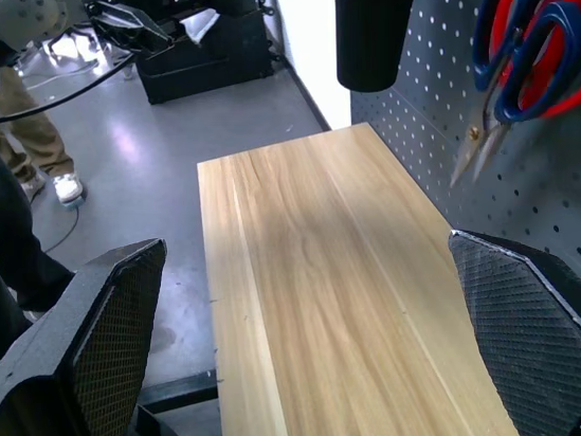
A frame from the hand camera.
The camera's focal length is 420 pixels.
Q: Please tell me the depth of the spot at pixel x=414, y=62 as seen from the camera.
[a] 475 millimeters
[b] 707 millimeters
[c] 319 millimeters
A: [a]
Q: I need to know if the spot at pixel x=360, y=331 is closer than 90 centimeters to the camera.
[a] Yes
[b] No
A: [a]
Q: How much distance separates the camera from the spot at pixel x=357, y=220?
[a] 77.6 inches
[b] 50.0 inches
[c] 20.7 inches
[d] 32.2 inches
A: [c]
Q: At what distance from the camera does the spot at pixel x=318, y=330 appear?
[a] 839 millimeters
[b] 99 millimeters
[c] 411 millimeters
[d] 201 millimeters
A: [c]
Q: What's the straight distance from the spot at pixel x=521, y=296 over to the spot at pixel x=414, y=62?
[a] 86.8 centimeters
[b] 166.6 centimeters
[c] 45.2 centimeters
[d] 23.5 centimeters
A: [c]
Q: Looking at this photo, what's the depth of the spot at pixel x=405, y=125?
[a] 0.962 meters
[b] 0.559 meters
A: [b]
